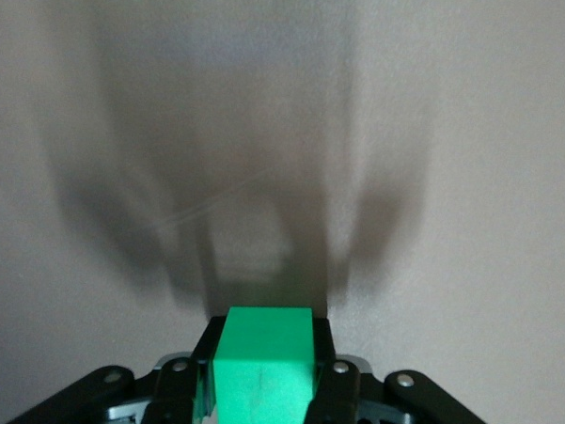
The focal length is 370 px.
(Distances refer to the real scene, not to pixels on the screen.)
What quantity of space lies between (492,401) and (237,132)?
0.174 meters

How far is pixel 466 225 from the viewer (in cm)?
14.3

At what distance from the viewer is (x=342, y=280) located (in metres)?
0.156

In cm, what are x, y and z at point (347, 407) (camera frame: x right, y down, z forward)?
(1.6, 4.9, 9.0)

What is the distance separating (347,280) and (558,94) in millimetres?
103

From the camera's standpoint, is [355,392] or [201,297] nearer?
[355,392]

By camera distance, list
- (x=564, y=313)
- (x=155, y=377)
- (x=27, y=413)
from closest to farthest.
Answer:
(x=27, y=413), (x=155, y=377), (x=564, y=313)

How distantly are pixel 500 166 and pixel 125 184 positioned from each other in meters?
0.146

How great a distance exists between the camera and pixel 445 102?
128mm

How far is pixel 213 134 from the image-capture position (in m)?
0.139

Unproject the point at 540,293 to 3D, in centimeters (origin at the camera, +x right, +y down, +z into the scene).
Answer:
(11.0, 3.5, 15.1)

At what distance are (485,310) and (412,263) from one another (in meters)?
0.041

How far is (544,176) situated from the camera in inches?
5.28

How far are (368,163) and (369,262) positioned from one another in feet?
0.139

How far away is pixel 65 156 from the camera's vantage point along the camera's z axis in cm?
14.6

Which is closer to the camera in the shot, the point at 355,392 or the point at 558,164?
the point at 355,392

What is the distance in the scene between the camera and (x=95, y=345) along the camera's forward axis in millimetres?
178

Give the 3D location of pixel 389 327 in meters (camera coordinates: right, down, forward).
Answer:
(0.048, 0.052, 0.162)

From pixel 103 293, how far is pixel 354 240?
0.116m

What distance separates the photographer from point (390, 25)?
12.1cm

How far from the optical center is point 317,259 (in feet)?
0.502

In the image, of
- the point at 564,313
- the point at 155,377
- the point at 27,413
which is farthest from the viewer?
the point at 564,313
